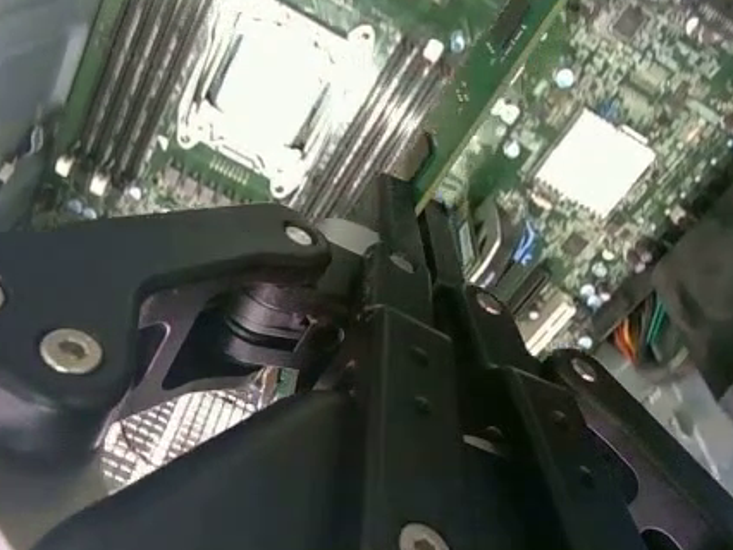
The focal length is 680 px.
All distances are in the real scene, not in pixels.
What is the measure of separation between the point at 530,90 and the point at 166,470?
30.0 centimetres

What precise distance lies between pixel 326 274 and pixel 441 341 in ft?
0.10

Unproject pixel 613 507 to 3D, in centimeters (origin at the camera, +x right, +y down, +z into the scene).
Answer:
(3.0, 2.9, 8.4)

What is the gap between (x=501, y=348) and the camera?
12.0 cm

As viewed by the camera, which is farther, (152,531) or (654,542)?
(654,542)

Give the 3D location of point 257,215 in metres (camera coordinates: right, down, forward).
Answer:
(-0.019, -0.010, 0.118)

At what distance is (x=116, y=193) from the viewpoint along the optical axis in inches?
14.64

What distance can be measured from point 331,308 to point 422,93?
0.772 feet

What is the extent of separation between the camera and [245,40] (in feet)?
1.06

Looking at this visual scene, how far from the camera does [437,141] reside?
6.50 inches

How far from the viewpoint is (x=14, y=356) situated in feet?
0.23

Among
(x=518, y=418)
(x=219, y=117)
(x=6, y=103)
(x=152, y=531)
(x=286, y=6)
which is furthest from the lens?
(x=219, y=117)

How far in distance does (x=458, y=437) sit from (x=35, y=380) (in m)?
0.05

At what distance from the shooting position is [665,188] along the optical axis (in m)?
0.35

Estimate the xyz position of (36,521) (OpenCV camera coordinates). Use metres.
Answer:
(-0.033, 0.024, 0.067)

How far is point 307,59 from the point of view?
324mm

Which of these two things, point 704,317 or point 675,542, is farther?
point 704,317

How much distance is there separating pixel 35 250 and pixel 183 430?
41.8cm

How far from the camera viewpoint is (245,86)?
333 millimetres

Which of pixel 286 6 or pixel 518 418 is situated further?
pixel 286 6

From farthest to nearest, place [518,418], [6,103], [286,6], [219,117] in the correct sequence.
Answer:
[219,117] > [286,6] > [6,103] > [518,418]

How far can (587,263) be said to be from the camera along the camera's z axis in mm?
380
